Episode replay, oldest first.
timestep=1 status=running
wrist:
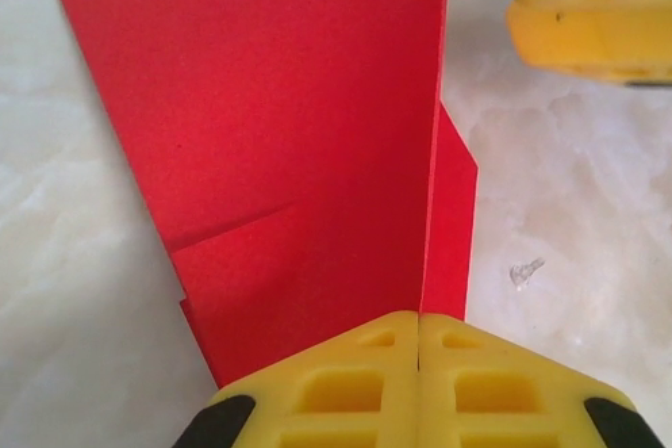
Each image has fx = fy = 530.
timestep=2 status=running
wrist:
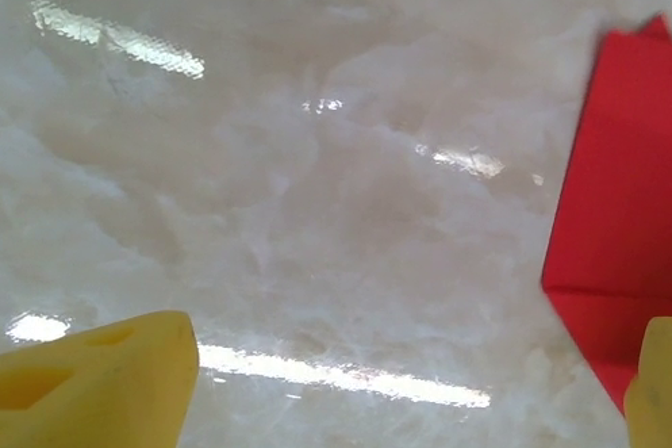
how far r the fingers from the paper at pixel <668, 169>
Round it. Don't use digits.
six inches

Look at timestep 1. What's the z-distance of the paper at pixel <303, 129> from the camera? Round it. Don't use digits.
six inches

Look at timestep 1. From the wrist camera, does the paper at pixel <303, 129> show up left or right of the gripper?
left

